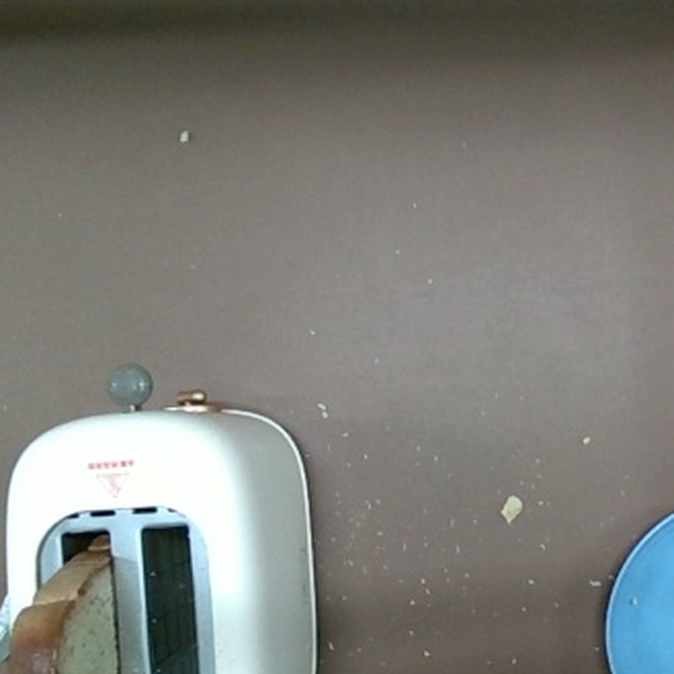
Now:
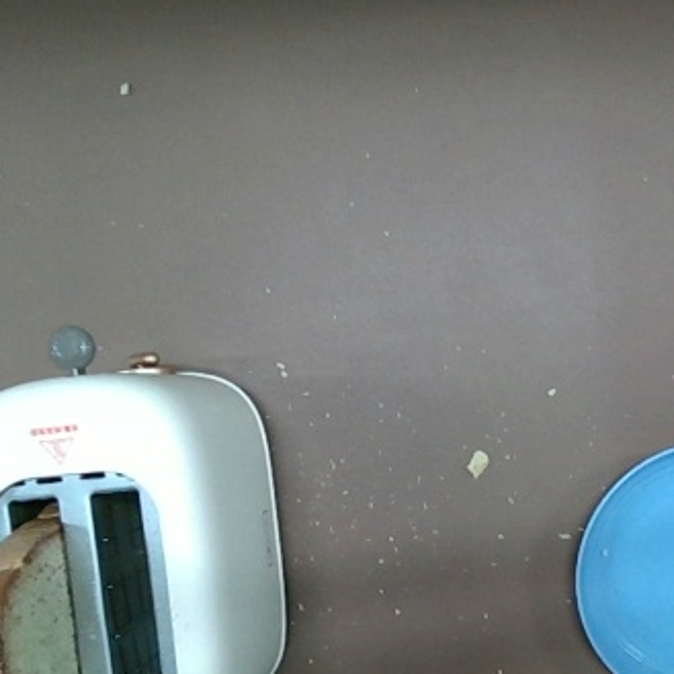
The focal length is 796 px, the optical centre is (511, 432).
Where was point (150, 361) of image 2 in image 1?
[198, 398]
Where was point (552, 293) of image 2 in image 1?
[589, 344]
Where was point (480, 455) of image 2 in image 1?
[514, 501]
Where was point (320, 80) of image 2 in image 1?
[372, 134]
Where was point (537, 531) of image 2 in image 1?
[568, 578]
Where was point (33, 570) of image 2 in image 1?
[86, 602]
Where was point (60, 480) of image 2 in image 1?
[113, 513]
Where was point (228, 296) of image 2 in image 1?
[274, 337]
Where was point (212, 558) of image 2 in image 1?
[256, 595]
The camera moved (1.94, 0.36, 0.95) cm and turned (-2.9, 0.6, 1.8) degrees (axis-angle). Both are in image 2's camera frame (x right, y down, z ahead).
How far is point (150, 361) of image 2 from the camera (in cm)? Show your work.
In image 1: (198, 398)
Lens distortion: small
With the camera's turn undone = (198, 398) rotated by (2.9, -0.6, -1.8) degrees = (186, 367)
Disparity in x = 186 - 150 = 36 px
Pixels from centre = 186 - 511 = -325 px
Depth = (focal length * move right - pixels from centre * move ahead) / disparity = (796 * 1.94 - (-325) * 0.95) / 36 = (1544.24 - (-308.75)) / 36 = 1852.99 / 36 = 51.5 cm
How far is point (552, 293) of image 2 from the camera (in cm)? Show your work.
In image 1: (589, 344)
Lens distortion: small
With the camera's turn undone = (589, 344) rotated by (2.9, -0.6, -1.8) degrees = (578, 301)
Disparity in x = 578 - 552 = 26 px
Pixels from centre = 578 - 511 = 67 px
Depth = (focal length * move right - pixels from centre * move ahead) / disparity = (796 * 1.94 - 67 * 0.95) / 26 = (1544.24 - 63.65) / 26 = 1480.59 / 26 = 56.9 cm
